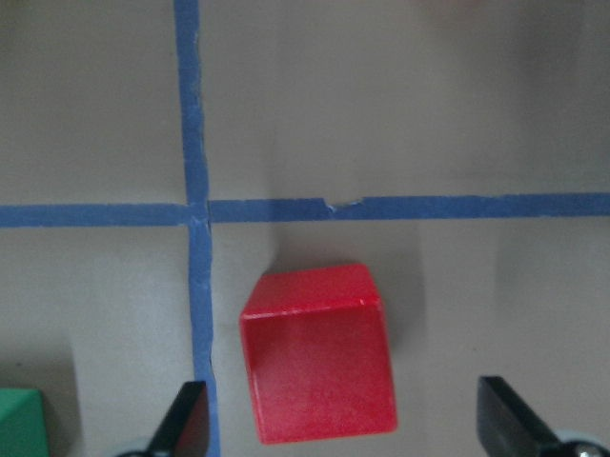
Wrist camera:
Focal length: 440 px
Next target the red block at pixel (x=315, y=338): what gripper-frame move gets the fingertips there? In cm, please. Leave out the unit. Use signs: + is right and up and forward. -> [-0.9, 2.2, -0.9]
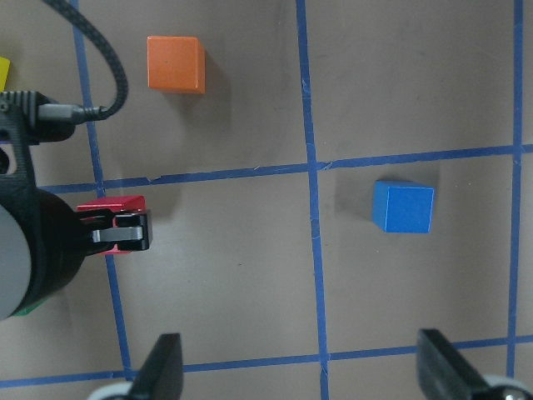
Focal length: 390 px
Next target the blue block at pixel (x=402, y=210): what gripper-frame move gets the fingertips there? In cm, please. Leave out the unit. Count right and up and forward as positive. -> [12.7, 2.0, 24.7]
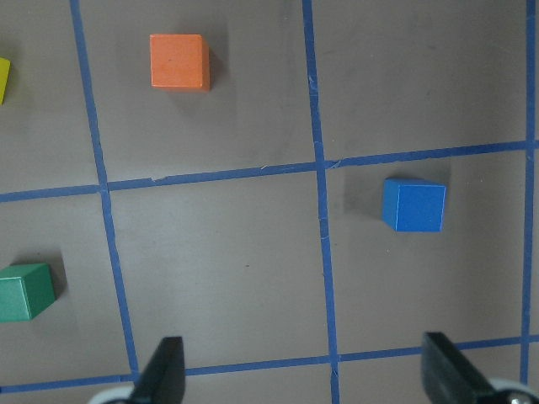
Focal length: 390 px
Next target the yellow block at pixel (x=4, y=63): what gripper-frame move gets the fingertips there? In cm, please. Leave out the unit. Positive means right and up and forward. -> [-29.1, 17.4, 26.6]
